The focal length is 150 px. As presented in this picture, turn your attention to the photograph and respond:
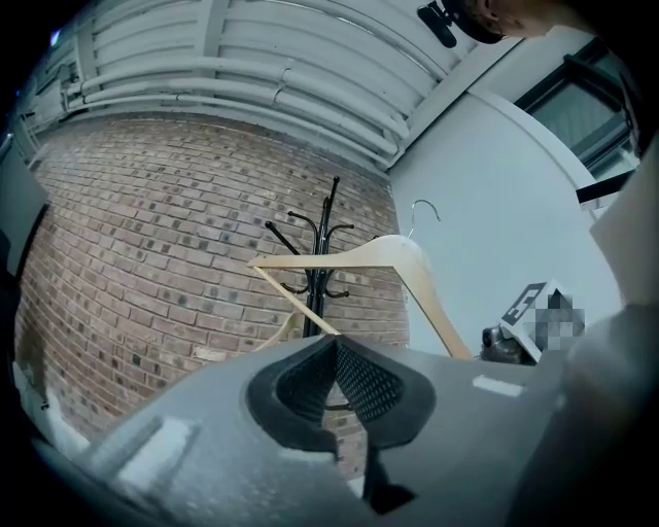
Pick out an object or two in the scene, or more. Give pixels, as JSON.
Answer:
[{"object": "hanger", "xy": [412, 271]}]

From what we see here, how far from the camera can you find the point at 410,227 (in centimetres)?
101.7

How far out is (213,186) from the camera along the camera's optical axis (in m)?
0.613

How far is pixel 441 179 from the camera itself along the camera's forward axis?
2.721ft

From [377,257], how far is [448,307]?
2.470ft

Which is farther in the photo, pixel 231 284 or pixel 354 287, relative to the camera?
pixel 354 287

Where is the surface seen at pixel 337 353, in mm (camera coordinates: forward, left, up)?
(93, -4, -62)

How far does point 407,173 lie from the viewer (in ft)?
3.728

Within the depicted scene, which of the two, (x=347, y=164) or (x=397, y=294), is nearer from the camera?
(x=397, y=294)

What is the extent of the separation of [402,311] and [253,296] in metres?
0.790

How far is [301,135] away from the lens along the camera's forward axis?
101.0 centimetres

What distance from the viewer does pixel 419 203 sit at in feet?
3.188

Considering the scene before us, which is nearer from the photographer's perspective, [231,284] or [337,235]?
[231,284]

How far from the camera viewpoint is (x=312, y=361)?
0.074m

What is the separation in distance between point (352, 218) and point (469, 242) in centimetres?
65.2

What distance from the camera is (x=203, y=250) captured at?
0.519 m

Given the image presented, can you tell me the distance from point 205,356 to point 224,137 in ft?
3.938

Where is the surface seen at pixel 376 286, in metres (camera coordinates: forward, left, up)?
(0.825, -0.250, -0.145)
